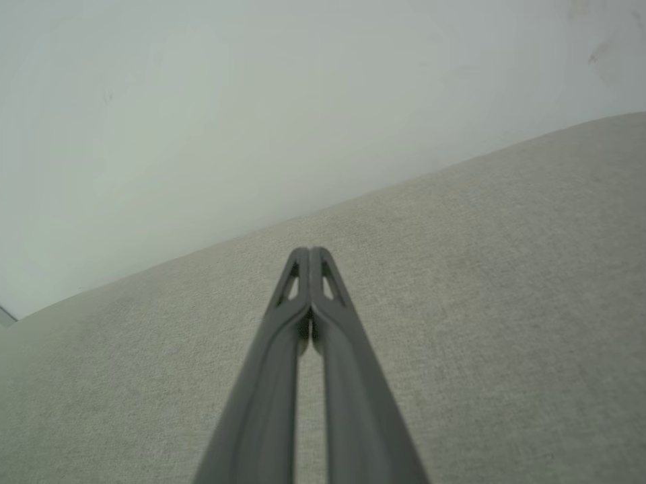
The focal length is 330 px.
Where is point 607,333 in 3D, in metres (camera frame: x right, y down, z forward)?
(0.155, 0.050, 0.182)

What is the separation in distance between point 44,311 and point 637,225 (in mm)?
803

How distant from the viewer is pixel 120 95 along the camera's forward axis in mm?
530

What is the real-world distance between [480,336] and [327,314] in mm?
165

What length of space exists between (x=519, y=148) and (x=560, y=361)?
0.305 m

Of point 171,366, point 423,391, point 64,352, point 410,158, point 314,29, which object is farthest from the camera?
point 410,158

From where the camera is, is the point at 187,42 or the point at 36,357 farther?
the point at 187,42

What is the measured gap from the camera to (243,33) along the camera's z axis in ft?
1.587

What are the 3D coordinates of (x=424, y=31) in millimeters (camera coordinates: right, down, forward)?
(149, -311, 487)

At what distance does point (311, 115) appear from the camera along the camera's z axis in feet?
1.806

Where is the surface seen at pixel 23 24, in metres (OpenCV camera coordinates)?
(-0.473, -0.345, 0.471)

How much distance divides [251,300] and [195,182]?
38.5cm

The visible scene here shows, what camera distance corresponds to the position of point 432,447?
0.167 m

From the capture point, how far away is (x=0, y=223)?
67.4cm

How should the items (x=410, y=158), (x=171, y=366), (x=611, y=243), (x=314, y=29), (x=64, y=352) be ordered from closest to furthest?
(x=611, y=243) < (x=171, y=366) < (x=64, y=352) < (x=314, y=29) < (x=410, y=158)

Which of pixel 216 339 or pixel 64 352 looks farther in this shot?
pixel 64 352

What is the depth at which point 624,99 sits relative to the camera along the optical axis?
0.536 m

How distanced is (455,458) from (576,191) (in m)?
0.246

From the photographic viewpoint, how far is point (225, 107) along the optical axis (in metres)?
0.542

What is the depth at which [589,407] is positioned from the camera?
6.24 inches

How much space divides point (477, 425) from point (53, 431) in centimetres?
33.8

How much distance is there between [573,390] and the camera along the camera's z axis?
166 millimetres

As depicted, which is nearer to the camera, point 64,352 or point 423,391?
point 423,391
